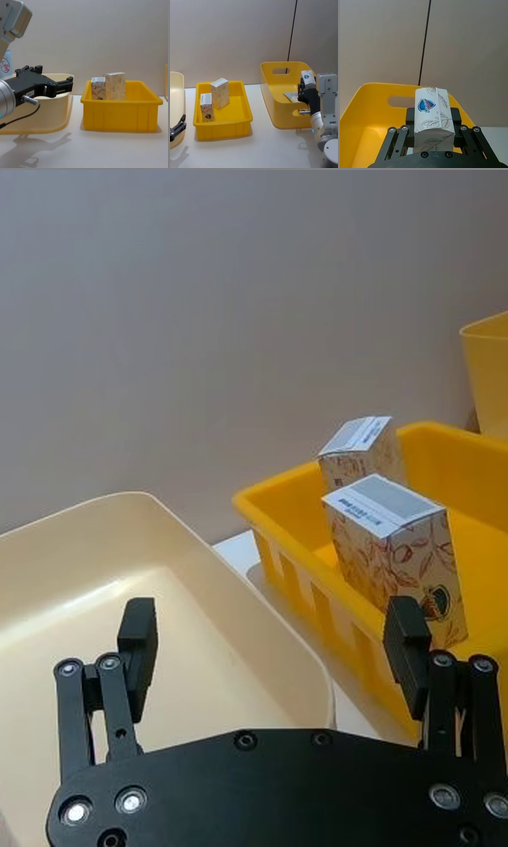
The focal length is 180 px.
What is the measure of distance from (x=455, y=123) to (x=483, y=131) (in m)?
0.401

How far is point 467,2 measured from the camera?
1.343ft

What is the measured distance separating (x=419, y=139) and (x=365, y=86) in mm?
281

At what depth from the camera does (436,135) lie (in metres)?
0.146

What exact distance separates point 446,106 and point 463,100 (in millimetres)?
350

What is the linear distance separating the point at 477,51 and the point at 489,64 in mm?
51

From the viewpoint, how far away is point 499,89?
0.505 m

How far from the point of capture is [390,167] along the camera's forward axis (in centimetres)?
11.5

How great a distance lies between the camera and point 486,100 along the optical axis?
51.2 centimetres

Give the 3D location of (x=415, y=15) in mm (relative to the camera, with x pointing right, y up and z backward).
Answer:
(-18, 156, -398)

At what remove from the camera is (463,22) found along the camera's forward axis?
42.3 centimetres

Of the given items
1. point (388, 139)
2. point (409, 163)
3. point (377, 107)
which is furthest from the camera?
point (377, 107)

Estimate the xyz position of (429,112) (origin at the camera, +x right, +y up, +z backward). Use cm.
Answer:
(0.5, -2.4, -15.4)

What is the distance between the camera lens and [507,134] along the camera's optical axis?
1.706 feet

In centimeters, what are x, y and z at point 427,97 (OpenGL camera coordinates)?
(0.3, -1.3, -16.7)

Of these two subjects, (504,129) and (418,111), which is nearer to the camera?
(418,111)

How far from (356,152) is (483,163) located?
297mm

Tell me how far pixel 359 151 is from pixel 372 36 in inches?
9.67

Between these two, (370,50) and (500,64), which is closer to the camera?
(370,50)

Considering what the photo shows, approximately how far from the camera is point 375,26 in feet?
1.280

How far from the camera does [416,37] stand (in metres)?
0.416

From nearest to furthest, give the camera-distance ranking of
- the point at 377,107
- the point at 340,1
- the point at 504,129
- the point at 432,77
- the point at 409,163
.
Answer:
the point at 409,163
the point at 340,1
the point at 377,107
the point at 432,77
the point at 504,129

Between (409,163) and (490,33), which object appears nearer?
(409,163)
